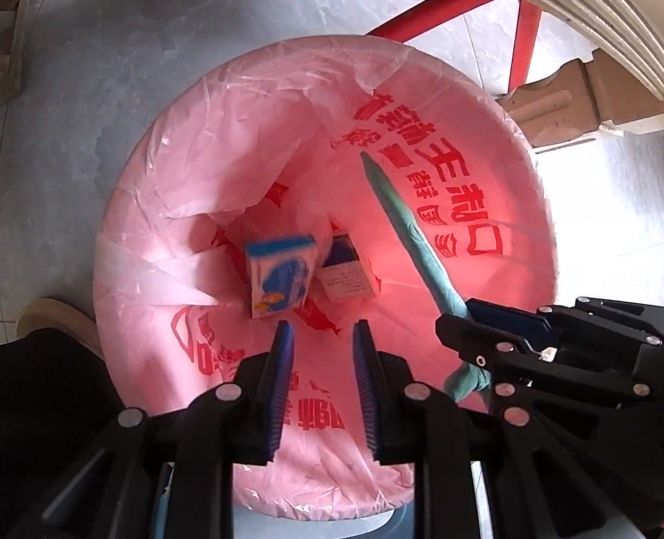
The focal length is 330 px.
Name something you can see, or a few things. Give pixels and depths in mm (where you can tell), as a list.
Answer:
- pink bag (240,186): 224 mm
- blue-and-white box (280,275)
- grey tiled floor (32,148)
- small dark-and-white box (344,274): 371 mm

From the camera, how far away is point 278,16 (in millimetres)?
370

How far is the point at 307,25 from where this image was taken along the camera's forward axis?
38.4cm

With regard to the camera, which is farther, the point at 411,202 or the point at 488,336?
the point at 411,202

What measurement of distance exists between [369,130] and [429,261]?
4.02 inches

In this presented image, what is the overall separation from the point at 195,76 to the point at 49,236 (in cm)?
28.9

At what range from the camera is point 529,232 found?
0.615 feet

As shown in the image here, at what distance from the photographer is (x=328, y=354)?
0.323 metres

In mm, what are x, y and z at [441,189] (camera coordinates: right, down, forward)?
(84, -61, 237)

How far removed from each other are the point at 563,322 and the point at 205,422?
0.152 m

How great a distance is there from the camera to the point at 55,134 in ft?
0.968

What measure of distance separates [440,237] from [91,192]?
0.403 metres

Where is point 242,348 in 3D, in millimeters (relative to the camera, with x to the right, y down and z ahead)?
(-75, 67, 266)

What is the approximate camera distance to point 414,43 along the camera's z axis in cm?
43.1

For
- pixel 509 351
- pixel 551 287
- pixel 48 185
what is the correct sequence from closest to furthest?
pixel 509 351, pixel 551 287, pixel 48 185

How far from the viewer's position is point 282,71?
12.7 cm

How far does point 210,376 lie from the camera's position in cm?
19.3

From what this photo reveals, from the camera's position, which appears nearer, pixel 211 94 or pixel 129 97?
pixel 211 94
